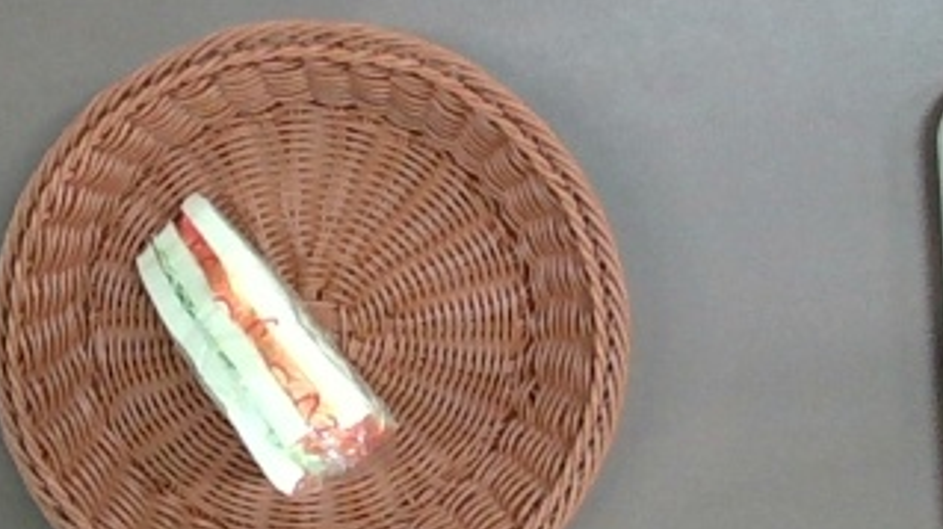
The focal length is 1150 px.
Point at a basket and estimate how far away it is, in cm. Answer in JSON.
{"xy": [412, 202], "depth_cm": 56.2}
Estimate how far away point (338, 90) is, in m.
0.542
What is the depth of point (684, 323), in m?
0.582
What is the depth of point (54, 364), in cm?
55.4
